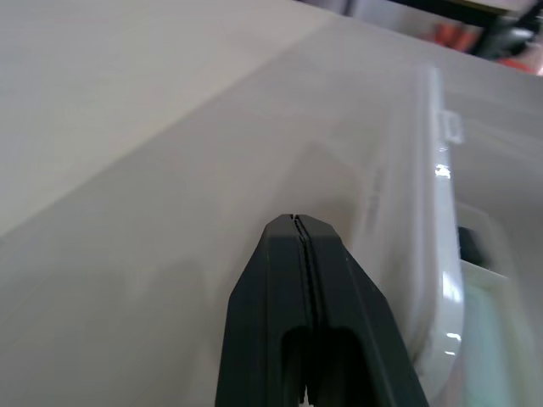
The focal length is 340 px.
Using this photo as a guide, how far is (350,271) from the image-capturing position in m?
0.068

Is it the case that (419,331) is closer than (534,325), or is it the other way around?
(419,331)

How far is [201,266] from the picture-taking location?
139mm

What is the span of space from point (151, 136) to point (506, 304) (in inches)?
8.90

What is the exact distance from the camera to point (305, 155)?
0.722ft

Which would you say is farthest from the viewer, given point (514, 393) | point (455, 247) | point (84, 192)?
point (84, 192)

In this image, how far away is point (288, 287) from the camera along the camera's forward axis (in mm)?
62

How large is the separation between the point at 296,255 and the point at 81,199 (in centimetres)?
14.2

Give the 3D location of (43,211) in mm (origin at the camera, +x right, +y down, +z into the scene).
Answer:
(-110, 2, 160)

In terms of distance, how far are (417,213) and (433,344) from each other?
37 mm

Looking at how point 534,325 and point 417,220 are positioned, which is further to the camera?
point 534,325

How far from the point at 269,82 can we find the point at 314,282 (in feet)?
0.887

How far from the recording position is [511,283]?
0.588 ft

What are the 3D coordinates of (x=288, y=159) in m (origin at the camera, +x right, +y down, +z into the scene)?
(0.012, -0.030, 0.215)

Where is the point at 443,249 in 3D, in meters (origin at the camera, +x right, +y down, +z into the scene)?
(0.044, 0.011, 0.083)

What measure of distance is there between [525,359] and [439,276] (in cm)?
11.9

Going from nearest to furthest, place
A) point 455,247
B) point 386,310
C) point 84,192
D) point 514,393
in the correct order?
point 386,310
point 455,247
point 514,393
point 84,192

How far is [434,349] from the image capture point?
0.069 m

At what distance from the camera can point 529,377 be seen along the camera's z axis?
14.3cm

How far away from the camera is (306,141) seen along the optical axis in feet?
0.767

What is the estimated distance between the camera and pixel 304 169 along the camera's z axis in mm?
208

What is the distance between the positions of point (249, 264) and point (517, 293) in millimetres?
173
